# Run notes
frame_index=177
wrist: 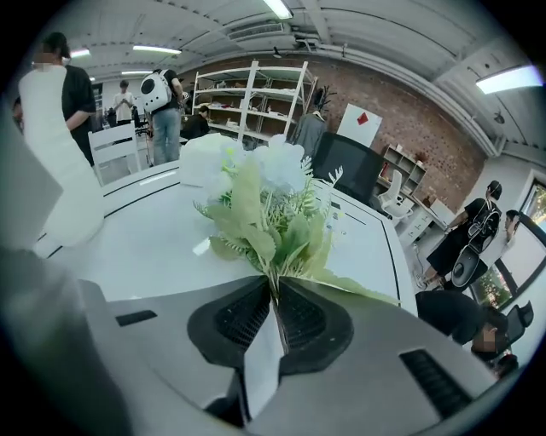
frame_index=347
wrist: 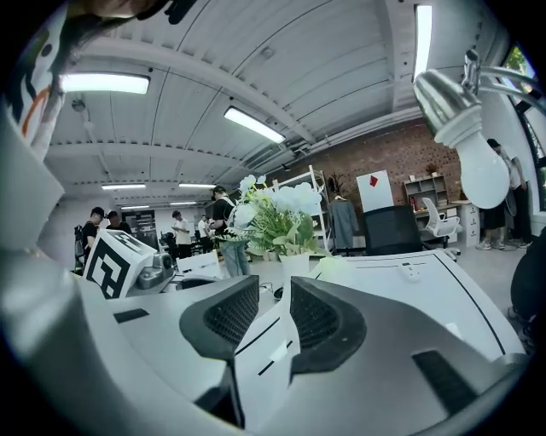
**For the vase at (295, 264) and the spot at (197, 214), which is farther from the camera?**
The spot at (197, 214)

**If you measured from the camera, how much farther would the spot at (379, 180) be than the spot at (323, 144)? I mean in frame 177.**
101.9 cm

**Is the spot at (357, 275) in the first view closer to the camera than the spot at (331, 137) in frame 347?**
Yes

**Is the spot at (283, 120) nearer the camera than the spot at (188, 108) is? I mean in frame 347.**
No

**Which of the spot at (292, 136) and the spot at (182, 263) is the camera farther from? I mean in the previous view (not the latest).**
The spot at (292, 136)

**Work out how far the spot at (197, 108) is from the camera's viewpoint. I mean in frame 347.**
144.7 cm

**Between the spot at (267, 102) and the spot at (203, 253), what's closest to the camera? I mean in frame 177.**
The spot at (203, 253)

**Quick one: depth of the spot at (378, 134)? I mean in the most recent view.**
203.7 cm

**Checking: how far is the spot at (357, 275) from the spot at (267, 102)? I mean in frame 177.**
331.6 cm

